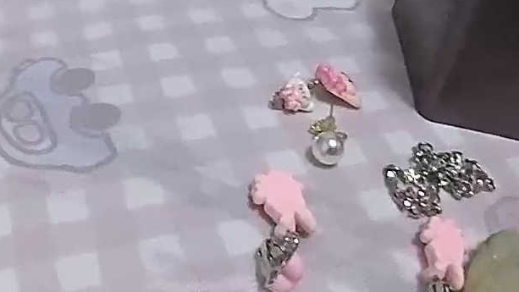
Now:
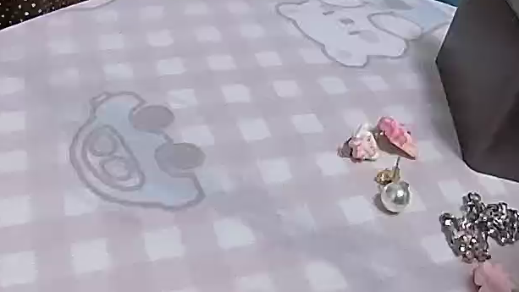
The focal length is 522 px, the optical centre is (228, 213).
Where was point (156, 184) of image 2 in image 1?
[67, 145]
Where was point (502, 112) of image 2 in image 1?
[452, 51]
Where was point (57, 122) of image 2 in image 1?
out of view
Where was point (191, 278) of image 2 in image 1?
[93, 241]
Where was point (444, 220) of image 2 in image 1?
[388, 172]
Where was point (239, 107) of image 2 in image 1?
[164, 65]
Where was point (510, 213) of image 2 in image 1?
[466, 163]
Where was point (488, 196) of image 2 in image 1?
[442, 146]
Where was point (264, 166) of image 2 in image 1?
[185, 122]
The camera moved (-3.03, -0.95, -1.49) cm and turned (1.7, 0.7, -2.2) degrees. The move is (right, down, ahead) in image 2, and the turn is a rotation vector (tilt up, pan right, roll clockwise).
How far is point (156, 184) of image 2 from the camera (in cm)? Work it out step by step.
In image 1: (67, 145)
Lens distortion: too large to triangulate
Estimated depth ≈ 18.6 cm
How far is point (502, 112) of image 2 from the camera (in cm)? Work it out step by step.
In image 1: (452, 51)
Lens distortion: too large to triangulate
Estimated depth ≈ 19.1 cm
